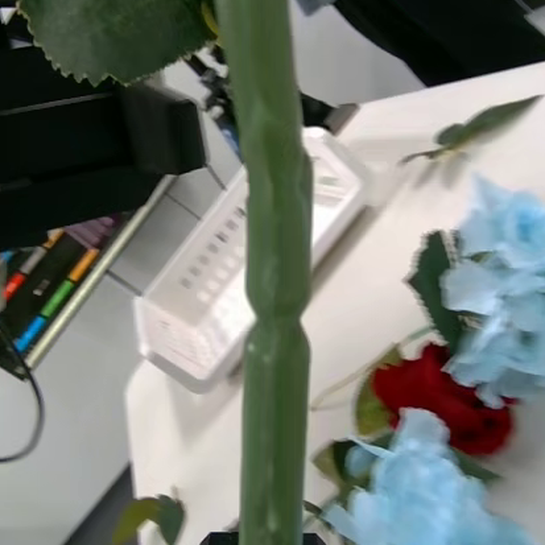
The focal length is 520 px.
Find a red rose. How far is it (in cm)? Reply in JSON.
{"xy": [471, 425], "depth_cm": 30.8}
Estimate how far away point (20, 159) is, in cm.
18.0
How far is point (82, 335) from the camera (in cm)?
247.4
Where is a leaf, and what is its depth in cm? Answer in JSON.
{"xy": [432, 260], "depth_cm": 30.6}
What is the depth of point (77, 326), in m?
2.452
